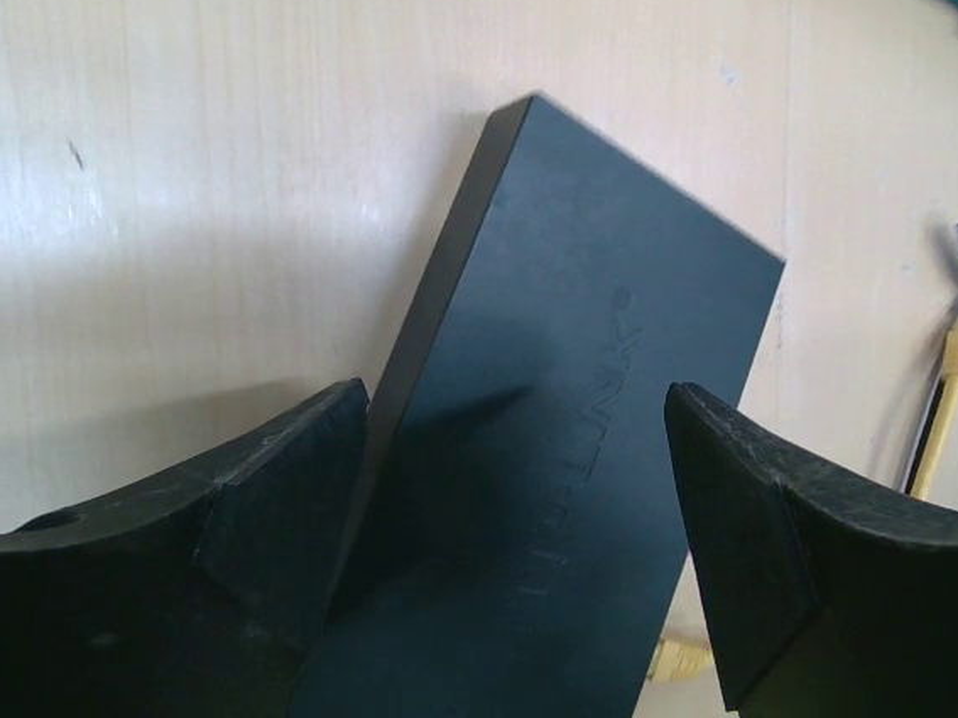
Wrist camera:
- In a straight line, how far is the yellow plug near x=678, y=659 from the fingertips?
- 11.7 centimetres
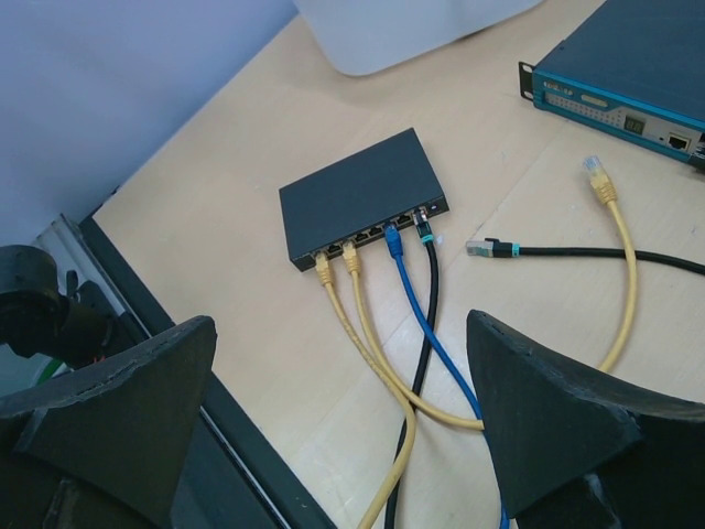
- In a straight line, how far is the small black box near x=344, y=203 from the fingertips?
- 28.9 centimetres
